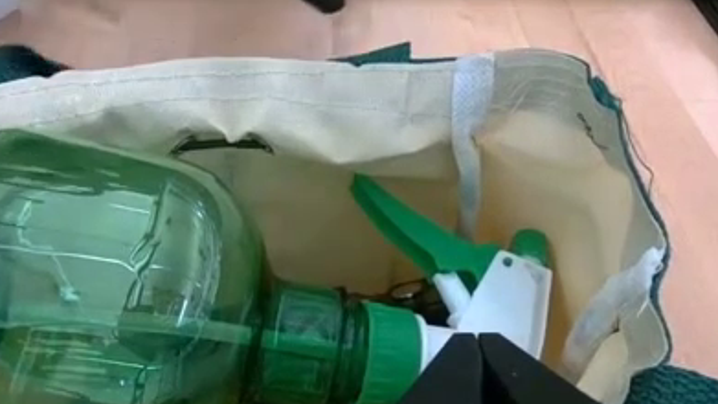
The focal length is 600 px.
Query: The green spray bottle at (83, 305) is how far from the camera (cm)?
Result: Approximately 14.5 centimetres.
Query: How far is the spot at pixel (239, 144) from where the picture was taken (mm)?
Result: That's 182 millimetres.
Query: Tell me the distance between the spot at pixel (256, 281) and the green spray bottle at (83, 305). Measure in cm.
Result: 4.1 centimetres or so.
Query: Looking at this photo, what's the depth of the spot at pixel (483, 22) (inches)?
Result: It's 17.5 inches away.
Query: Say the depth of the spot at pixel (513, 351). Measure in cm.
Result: Estimated at 9.2 centimetres.
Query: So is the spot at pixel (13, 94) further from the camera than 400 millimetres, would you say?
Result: no
